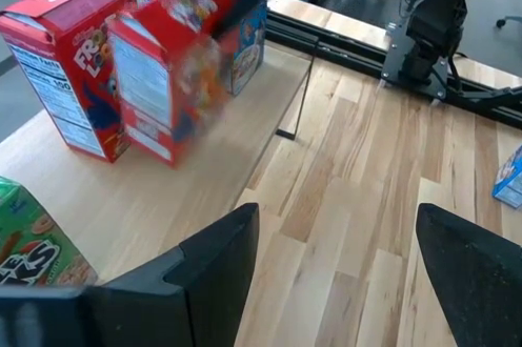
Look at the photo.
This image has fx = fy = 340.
After a left-right mirror of this image, would the red cereal box @ 169,58 sit in the right or left half?
Options: right | left
right
Sliding the camera sideways to get the green box @ 25,252 out of the shot quickest, which way should it move, left or right?
Options: left | right
right
Of two statements, 'the red cereal box @ 169,58 is left of the centre' and 'the red cereal box @ 169,58 is right of the centre', which is false, the first or the second?
Options: the first | the second
the second
